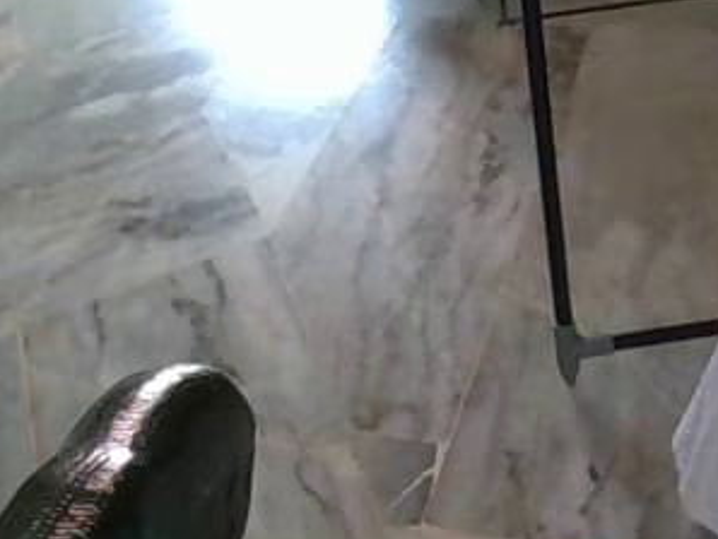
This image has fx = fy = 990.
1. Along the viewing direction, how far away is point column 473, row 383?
approximately 104.9 centimetres
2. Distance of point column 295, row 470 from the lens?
approximately 100.8 centimetres
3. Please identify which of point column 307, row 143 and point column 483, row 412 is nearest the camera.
point column 483, row 412
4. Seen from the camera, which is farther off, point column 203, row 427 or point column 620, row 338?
point column 620, row 338
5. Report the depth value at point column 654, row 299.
approximately 108.5 centimetres
